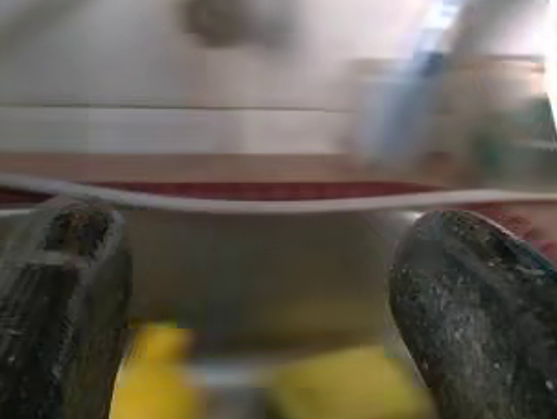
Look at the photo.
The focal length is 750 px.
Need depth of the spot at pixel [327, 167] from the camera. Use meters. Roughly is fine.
0.58 meters
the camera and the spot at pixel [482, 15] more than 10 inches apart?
yes
